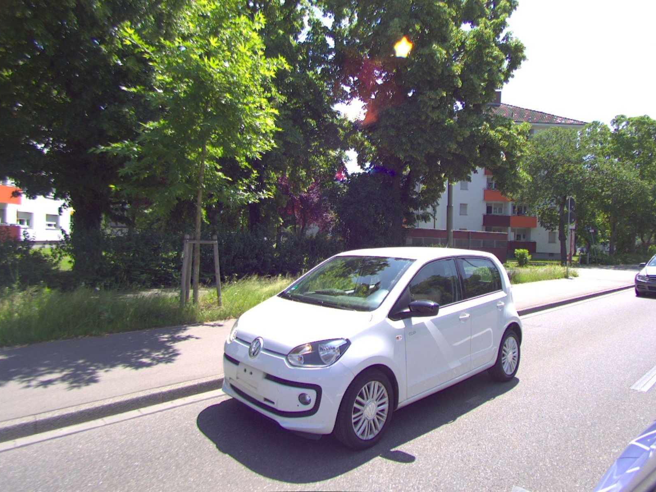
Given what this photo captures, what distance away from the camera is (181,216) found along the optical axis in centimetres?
1917

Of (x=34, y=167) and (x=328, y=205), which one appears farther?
(x=328, y=205)

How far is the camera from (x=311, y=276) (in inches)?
176

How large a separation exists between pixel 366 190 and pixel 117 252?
331 inches

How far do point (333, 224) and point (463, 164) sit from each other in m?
6.01

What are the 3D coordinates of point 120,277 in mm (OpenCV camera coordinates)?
(-5068, 734, 9834)

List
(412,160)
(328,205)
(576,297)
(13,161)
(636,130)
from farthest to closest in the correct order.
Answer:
(636,130) → (328,205) → (412,160) → (576,297) → (13,161)

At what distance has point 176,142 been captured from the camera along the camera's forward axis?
6850 millimetres

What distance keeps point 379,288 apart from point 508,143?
41.9 feet

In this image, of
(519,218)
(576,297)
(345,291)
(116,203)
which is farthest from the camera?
(519,218)

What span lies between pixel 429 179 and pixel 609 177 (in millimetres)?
19244

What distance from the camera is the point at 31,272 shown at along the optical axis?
863cm

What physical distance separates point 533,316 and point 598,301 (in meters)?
4.08

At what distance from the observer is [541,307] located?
998 centimetres

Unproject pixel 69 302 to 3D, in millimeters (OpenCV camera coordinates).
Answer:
(-3788, 804, 5879)

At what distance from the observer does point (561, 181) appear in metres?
30.0

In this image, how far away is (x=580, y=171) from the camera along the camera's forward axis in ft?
94.8

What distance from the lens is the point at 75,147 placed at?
12.0m

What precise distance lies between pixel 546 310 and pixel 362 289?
22.5 feet

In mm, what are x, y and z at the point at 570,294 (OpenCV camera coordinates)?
(7001, 1365, 11992)

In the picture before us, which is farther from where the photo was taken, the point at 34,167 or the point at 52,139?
the point at 52,139

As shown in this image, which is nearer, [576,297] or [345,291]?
[345,291]

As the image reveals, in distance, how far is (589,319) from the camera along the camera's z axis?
8871mm
